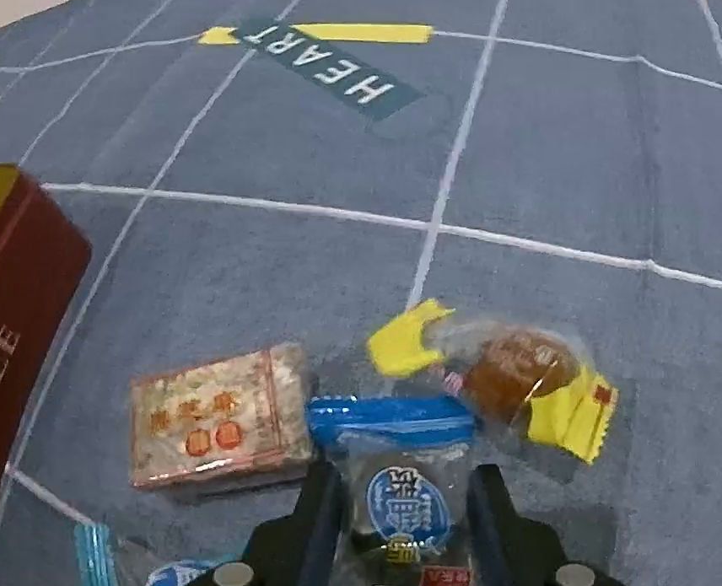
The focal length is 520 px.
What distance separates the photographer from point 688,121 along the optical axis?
18.1 centimetres

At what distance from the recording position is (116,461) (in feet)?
0.48

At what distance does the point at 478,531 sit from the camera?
94 mm

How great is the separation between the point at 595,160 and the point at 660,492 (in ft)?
0.40

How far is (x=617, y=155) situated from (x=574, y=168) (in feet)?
0.07

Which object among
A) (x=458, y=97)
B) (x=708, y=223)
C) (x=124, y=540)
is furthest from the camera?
(x=458, y=97)

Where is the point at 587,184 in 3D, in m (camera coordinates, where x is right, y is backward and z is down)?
(0.080, -0.170, -0.040)

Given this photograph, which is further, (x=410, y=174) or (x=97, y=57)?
(x=97, y=57)

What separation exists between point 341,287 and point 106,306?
0.304ft

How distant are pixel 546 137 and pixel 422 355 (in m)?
0.11

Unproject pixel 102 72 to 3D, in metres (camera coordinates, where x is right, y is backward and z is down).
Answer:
(-0.173, -0.293, -0.149)

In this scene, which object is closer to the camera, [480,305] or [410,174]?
[480,305]

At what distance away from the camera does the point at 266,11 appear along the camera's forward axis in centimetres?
28.5

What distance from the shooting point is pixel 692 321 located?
0.14 metres

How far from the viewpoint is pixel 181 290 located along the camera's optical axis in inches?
6.98

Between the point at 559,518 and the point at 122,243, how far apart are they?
18.7cm

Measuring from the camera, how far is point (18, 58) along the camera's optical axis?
367 millimetres

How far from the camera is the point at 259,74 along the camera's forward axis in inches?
9.60

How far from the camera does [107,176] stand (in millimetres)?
225

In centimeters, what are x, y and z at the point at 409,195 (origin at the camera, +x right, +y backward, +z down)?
(1.7, -18.1, -3.5)

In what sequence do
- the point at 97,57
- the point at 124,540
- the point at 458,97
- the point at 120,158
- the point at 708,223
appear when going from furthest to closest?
the point at 97,57
the point at 120,158
the point at 458,97
the point at 708,223
the point at 124,540

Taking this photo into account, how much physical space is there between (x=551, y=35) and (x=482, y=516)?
23.0cm

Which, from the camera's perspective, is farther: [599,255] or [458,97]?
[458,97]
